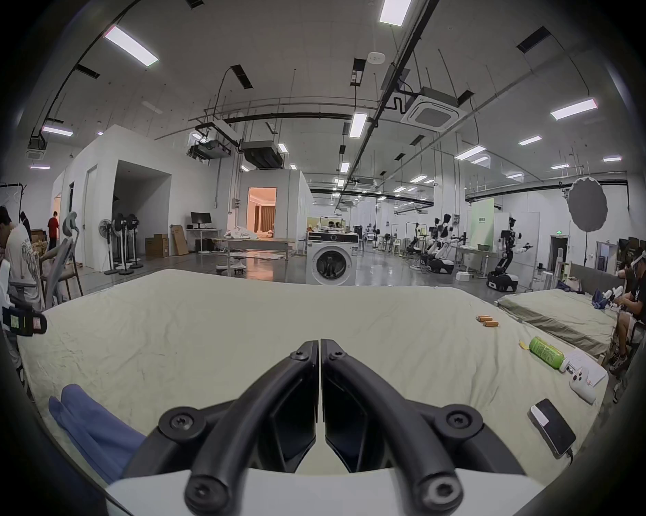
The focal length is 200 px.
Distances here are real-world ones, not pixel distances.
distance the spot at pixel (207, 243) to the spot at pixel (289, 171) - 3.79 m.
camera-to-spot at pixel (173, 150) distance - 3.79 m.
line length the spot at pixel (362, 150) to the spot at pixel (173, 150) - 5.87 m.
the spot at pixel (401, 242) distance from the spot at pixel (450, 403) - 8.12 m.
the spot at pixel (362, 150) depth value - 5.81 m.
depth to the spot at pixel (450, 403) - 0.26 m.
